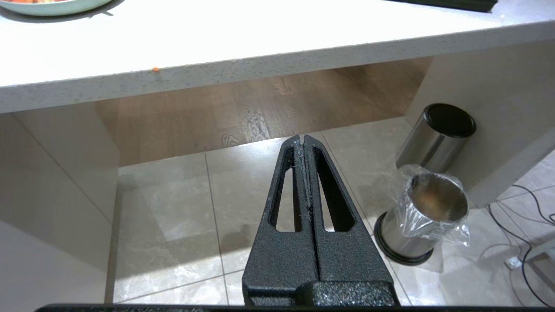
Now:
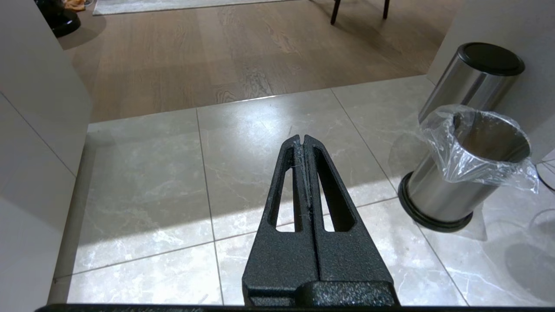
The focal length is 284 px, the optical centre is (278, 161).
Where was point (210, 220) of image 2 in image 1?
[220, 256]
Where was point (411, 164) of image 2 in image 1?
[386, 204]
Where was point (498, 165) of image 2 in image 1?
[441, 224]
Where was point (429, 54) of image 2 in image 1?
[409, 95]
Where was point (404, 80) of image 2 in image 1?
[385, 122]
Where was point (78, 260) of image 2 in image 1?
[116, 292]
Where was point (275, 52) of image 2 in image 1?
[273, 94]
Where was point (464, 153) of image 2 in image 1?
[416, 213]
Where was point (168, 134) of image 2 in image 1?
[182, 177]
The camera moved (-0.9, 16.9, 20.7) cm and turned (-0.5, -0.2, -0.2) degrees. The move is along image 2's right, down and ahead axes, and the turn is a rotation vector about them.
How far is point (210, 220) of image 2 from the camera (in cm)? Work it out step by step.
Same point in image 1: (220, 256)
Lens distortion: small
Corrected for the turn = (220, 256) rotated by (0.5, 0.2, 0.2) degrees = (221, 253)
Shift in y = 253 - 220 = 33 px
Pixels from centre = 253 - 161 = 92 px
Depth = (focal length · move down - pixels from centre · move ahead) / shift = (284 · 16.9 - 92 · 20.7) / 33 = (4799.6 - 1904.4) / 33 = 2895.2 / 33 = 87.7 cm
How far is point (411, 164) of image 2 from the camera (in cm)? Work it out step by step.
Same point in image 1: (386, 204)
Lens distortion: small
Corrected for the turn = (386, 204) rotated by (0.5, 0.2, 0.2) degrees = (387, 202)
Shift in y = 202 - 164 = 38 px
Pixels from centre = 202 - 161 = 41 px
Depth = (focal length · move down - pixels from centre · move ahead) / shift = (284 · 16.9 - 41 · 20.7) / 38 = (4799.6 - 848.7) / 38 = 3950.9 / 38 = 104.0 cm
